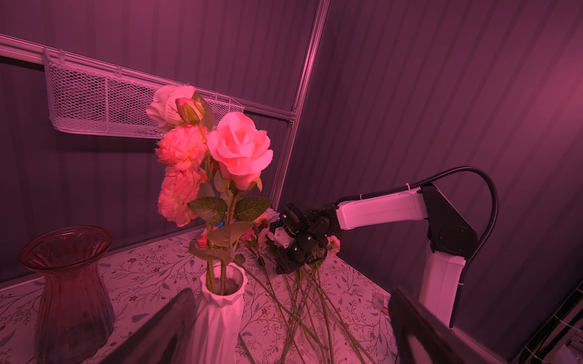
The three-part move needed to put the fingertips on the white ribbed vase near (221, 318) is 0.102 m to the left, 0.213 m down and 0.124 m forward.
